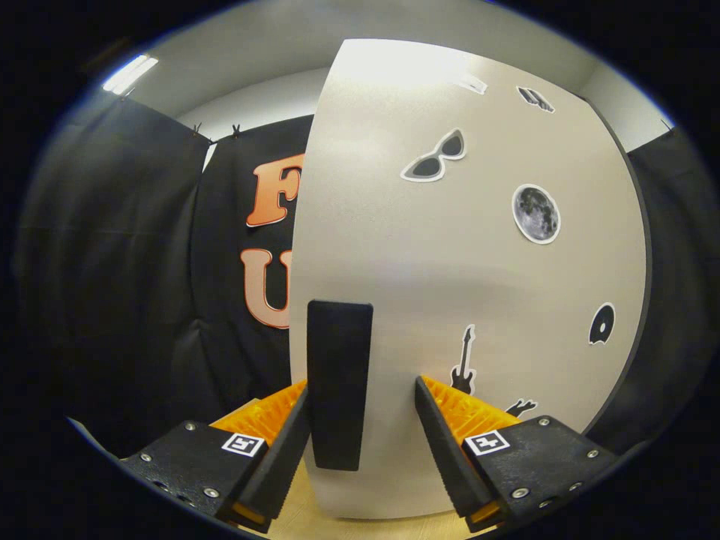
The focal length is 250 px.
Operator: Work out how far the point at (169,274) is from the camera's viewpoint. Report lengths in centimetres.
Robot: It's 71.0 cm away.
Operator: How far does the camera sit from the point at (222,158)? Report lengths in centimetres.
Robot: Maybe 88.7 cm.
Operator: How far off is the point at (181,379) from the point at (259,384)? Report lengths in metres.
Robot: I'd say 0.323 m.
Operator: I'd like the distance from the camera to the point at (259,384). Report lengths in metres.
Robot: The camera is 0.768 m from the point at (259,384).
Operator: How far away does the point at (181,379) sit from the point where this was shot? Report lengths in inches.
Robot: Roughly 25.4 in from the viewpoint.
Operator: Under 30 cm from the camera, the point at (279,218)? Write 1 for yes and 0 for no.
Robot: 0
